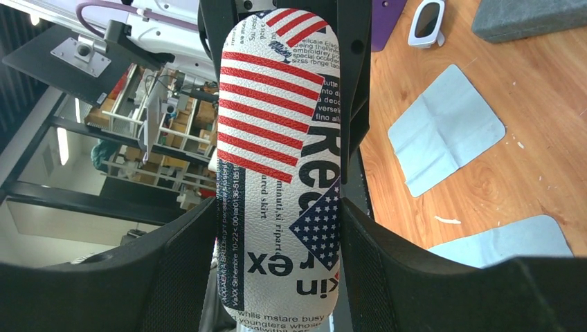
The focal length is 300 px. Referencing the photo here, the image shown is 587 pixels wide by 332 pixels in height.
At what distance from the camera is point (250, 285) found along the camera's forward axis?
0.391 feet

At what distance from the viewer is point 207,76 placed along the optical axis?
1.642ft

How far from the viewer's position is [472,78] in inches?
14.08

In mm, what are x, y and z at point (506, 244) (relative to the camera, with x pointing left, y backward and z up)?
(-202, -276, -75)

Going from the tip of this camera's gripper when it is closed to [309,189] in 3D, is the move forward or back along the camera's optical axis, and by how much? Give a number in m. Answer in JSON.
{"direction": "back", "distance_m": 0.026}

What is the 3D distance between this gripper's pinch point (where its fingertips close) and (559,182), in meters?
0.257

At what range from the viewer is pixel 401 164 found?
0.426m

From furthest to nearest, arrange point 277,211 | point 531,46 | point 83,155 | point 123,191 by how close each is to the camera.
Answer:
point 123,191
point 83,155
point 531,46
point 277,211

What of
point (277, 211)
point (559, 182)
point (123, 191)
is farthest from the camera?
point (123, 191)

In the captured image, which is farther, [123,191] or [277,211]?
[123,191]

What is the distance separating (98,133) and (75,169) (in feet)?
2.082

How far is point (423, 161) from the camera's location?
1.278 ft

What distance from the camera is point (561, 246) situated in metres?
0.240

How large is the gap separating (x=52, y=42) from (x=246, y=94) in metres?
0.970

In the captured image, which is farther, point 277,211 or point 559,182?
point 559,182

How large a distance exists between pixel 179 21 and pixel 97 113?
5.034 meters

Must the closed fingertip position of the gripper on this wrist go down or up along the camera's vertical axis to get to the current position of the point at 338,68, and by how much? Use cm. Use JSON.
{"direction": "up", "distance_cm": 6.1}

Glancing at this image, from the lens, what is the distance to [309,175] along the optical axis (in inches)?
4.85

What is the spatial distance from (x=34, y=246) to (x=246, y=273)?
522.2 cm

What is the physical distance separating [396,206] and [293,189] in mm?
331

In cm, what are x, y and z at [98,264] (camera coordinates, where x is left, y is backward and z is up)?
(4.2, -6.5, -2.2)

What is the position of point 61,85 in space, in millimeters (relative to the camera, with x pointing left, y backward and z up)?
(590, -757, 203)

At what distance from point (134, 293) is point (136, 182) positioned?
553.1 cm

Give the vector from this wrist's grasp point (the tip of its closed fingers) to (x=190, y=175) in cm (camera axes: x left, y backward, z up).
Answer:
(171.5, -492.8, -17.0)

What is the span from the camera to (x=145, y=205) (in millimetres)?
4878

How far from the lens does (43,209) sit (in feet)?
12.876

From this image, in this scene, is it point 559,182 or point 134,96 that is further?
point 134,96
